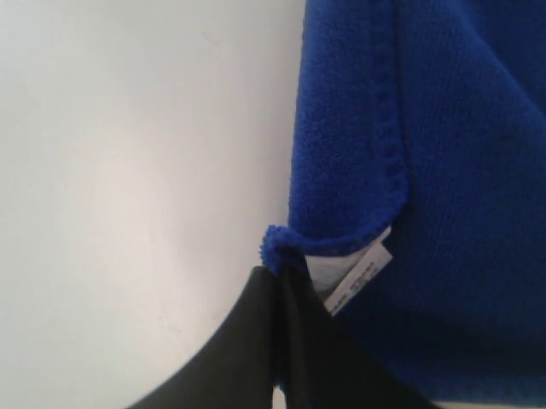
Prompt: Depth to the blue towel @ (461, 128), please. In cm, please. Roughly is fine.
Response: Approx. 13 cm.

Prompt: Guess how far the surface at (473, 357) is from the lens. In cm, please. Roughly is fine.
Response: Approx. 13 cm.

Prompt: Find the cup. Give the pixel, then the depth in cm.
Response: Not in frame.

Prompt: How distant is the surface at (398, 281) from the surface at (225, 382), in cm? Roughly is fine.
Response: Approx. 8 cm.

